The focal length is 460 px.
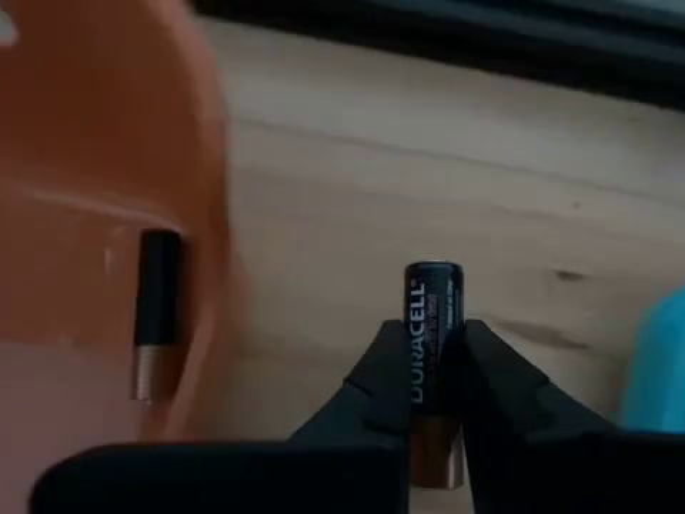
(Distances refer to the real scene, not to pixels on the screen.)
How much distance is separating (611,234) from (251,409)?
11.4 cm

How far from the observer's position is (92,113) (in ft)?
0.398

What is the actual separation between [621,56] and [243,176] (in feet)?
0.394

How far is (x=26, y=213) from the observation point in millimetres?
132

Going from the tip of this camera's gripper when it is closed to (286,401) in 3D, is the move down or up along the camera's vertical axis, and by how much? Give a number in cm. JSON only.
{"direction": "down", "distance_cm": 1.9}

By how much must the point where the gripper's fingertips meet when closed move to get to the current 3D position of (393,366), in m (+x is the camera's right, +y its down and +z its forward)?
(-0.011, 0.000, -0.029)

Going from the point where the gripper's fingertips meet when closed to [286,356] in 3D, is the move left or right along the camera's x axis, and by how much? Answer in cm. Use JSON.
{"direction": "left", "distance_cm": 3.4}

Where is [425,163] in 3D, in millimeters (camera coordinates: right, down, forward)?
(26, -29, 141)

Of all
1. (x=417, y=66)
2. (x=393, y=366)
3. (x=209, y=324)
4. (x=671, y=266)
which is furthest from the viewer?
(x=417, y=66)

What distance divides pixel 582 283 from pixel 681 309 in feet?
0.090

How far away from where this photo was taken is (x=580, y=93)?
146mm

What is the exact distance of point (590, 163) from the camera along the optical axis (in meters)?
0.139

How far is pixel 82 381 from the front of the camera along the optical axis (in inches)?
4.78

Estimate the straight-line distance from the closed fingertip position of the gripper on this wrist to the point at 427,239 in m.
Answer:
0.036

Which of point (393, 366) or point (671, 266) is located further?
point (671, 266)

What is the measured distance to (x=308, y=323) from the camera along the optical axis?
0.127m

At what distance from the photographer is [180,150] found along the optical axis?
0.373 ft

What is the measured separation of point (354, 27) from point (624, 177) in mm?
98

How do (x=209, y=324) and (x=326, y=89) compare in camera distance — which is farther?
(x=326, y=89)

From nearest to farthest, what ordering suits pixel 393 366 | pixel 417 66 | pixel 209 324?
pixel 393 366, pixel 209 324, pixel 417 66

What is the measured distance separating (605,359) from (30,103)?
0.168 meters

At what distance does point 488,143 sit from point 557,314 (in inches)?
2.20

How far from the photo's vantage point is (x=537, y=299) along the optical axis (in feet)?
0.421

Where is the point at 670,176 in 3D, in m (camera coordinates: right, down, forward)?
(0.103, -0.025, 0.137)

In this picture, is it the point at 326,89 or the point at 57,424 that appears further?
the point at 326,89

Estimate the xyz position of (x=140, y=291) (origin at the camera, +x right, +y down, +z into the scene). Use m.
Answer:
(-0.049, 0.009, 0.118)

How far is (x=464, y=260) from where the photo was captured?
0.132 m
